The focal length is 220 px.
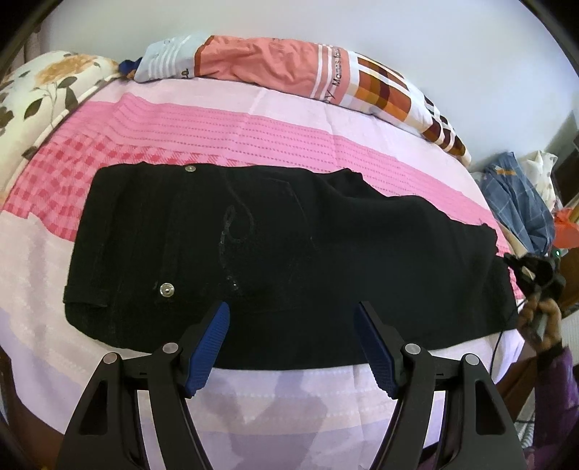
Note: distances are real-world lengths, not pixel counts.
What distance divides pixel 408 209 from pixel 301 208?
0.172 metres

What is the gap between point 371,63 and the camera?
1.297 feet

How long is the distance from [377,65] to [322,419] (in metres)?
0.685

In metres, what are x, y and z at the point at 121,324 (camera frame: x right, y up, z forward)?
(-0.121, -0.058, 0.117)

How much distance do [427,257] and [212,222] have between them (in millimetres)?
272

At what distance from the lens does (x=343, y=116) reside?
427mm

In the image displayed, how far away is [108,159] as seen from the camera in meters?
0.210

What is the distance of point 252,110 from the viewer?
0.342m

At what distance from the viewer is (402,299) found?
21.8 centimetres

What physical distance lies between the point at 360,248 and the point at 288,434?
0.631ft

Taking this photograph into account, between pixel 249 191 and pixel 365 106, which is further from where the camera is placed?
pixel 365 106

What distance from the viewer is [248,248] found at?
0.184 m

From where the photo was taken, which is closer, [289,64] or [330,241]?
[330,241]

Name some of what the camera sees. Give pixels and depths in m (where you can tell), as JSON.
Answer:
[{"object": "pink bed", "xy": [253, 137], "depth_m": 0.299}, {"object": "floral pillow", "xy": [36, 94]}]

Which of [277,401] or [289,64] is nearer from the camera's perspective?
[277,401]

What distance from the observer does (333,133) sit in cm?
36.9

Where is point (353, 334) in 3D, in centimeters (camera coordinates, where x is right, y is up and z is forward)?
(5.8, -8.3, 18.6)

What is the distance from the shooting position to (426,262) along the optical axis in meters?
0.259
